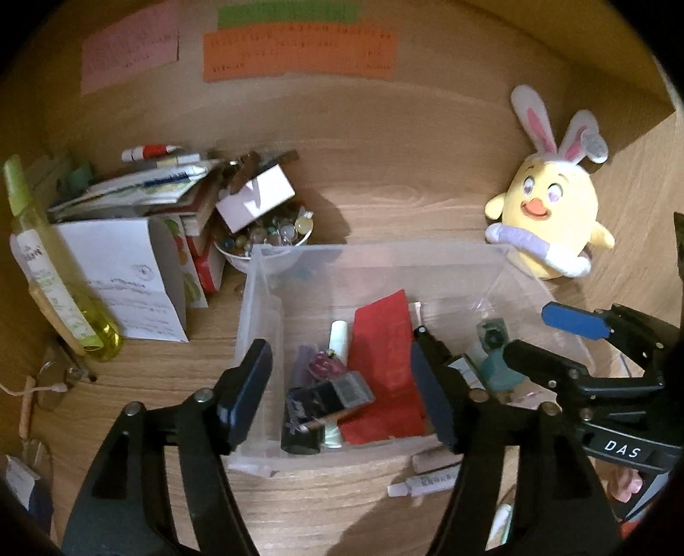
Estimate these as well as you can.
Please report the distance between the lens and the wooden bench @ (384, 205).
A: 615 mm
B: 192 mm
C: 344 mm
D: 1099 mm
=> C
Camera distance of the surface at (487, 413)?
A: 62 mm
B: 101 mm
C: 39 mm
D: 24 mm
=> A
How much is the distance from the wooden bench @ (384, 205) to the red envelope @ (384, 355)?
A: 221 mm
B: 398 mm
=> A
What's the camera's distance to the red envelope @ (384, 355)?
A: 363 mm
B: 188 mm
=> B
